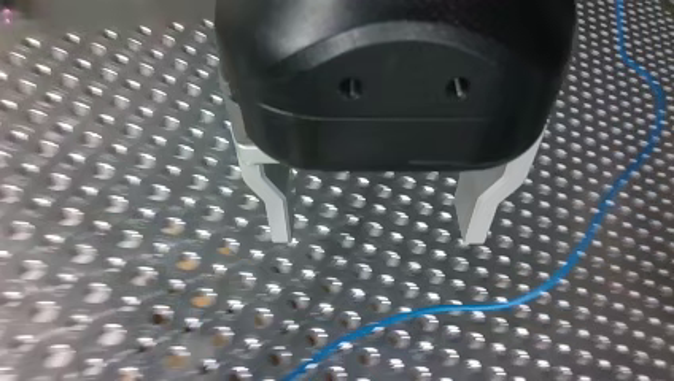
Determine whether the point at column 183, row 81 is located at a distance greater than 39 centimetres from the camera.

no

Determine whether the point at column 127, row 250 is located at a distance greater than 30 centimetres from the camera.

no

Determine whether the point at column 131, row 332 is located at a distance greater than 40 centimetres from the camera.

no

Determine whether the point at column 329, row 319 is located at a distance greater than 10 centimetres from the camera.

yes

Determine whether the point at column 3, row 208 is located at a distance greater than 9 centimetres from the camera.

yes

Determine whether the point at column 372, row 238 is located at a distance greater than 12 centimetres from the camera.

yes

